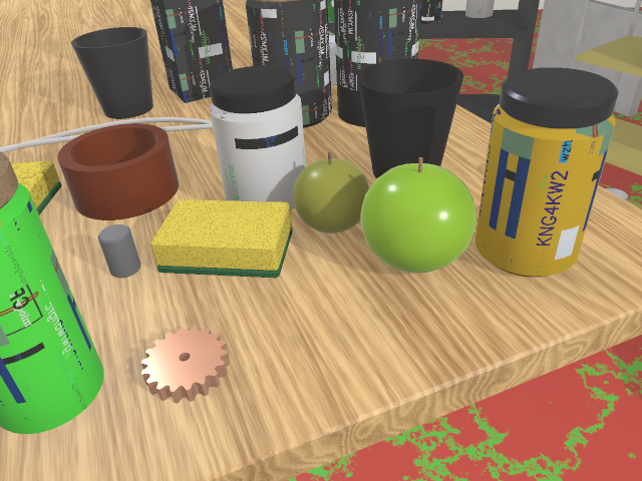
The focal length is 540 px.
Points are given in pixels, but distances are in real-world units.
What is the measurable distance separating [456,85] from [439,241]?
15.5 centimetres

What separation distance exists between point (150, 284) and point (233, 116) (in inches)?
5.45

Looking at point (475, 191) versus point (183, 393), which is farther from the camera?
point (475, 191)

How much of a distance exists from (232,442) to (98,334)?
0.13 m

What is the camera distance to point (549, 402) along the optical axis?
1.12 m

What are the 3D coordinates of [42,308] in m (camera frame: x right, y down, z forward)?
(-0.134, 0.033, 0.259)

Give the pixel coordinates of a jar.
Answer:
(544, 168)

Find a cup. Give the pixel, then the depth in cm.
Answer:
(408, 115), 43.7 cm

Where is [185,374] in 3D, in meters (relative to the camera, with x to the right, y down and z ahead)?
(-0.078, 0.077, 0.312)

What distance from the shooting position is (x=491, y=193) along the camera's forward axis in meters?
0.36

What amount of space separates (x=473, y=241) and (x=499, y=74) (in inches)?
97.99

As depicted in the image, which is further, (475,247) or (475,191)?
(475,191)

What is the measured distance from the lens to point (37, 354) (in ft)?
0.87

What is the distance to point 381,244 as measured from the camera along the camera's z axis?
1.186ft

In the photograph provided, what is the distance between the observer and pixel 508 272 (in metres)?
0.38

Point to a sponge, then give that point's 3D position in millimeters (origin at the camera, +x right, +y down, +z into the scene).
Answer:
(224, 238), at (-69, -1, 387)

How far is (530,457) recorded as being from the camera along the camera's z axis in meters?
1.03

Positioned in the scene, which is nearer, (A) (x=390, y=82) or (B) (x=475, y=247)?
(B) (x=475, y=247)

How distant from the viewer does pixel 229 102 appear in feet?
1.32

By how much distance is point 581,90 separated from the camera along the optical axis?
0.32 metres
